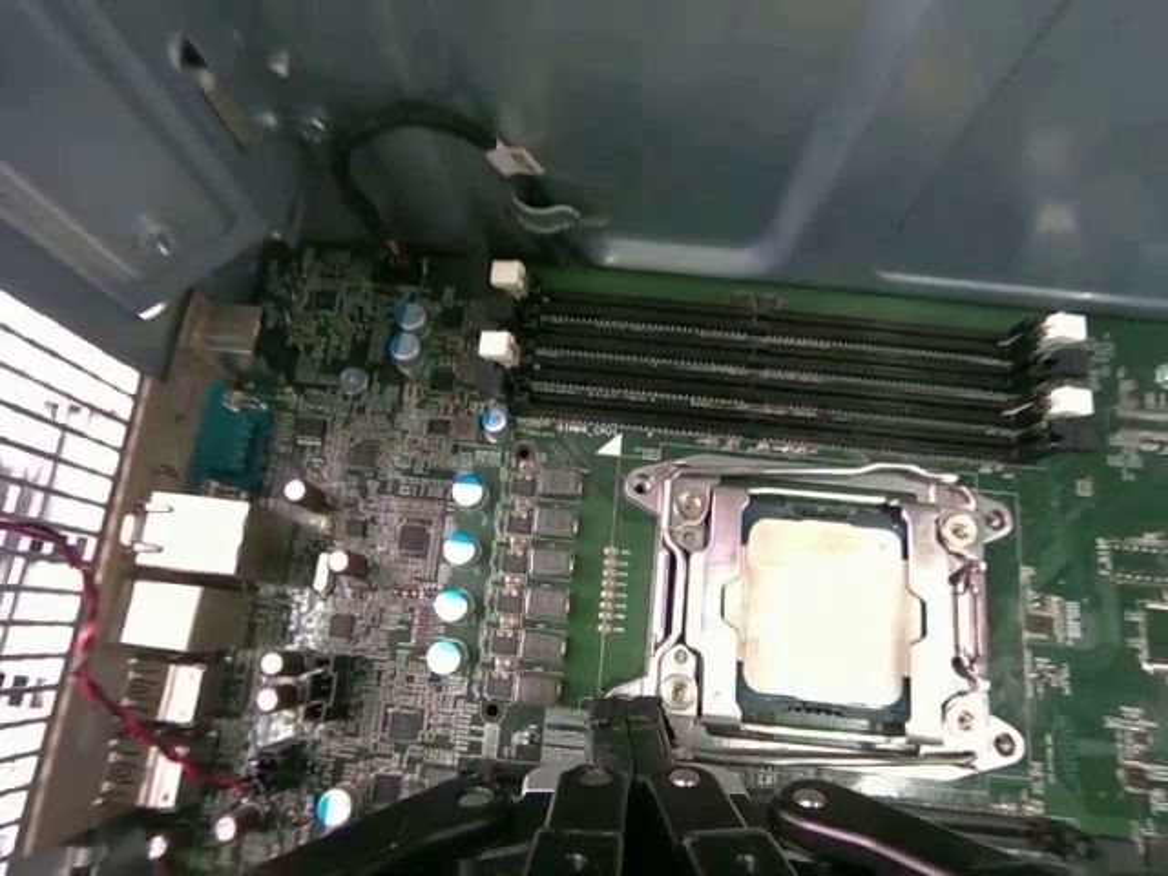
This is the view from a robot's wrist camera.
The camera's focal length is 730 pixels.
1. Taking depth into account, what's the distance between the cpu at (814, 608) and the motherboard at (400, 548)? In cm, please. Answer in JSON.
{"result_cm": 10.6}
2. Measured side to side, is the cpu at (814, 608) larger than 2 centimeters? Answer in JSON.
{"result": true}
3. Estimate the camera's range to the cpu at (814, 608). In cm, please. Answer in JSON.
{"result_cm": 17.7}
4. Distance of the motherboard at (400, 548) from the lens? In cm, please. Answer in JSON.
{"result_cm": 18.8}
